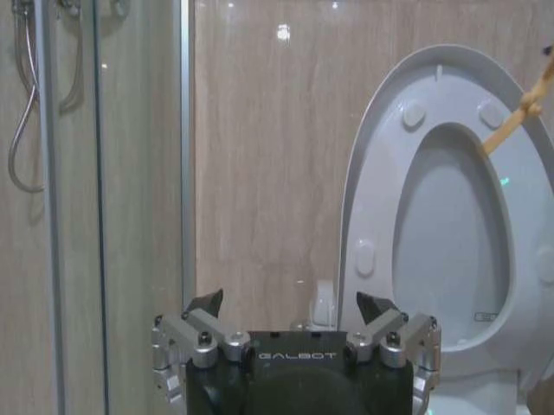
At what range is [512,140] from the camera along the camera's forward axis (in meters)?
0.498

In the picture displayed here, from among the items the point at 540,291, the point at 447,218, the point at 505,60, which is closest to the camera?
the point at 540,291

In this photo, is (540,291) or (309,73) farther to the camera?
(309,73)

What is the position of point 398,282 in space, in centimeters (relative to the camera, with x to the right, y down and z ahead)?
(23.4, 10.3, 54.5)

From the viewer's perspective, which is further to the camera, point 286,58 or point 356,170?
point 286,58

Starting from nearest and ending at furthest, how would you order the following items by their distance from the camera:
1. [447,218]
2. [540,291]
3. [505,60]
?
[540,291], [447,218], [505,60]

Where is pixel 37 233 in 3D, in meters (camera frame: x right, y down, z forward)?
(-0.706, 0.045, 0.816)

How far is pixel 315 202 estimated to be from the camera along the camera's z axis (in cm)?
76.6

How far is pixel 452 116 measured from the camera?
52.8 centimetres

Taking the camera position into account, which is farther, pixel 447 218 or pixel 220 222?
pixel 220 222

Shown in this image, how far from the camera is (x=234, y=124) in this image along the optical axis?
781 mm

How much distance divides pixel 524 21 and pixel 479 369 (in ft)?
2.333

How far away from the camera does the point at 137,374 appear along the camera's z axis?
0.618 m

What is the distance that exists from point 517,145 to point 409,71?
0.213 metres

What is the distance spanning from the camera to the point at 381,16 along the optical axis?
758 millimetres

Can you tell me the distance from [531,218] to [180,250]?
73.8cm

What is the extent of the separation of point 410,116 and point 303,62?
1.134ft

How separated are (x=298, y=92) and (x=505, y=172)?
489 millimetres

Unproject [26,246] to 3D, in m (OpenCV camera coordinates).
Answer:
(-0.742, 0.076, 0.819)

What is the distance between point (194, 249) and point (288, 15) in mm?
553

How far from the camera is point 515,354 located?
0.435 m

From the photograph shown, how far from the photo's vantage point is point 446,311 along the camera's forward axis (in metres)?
0.520

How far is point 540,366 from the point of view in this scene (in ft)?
1.410
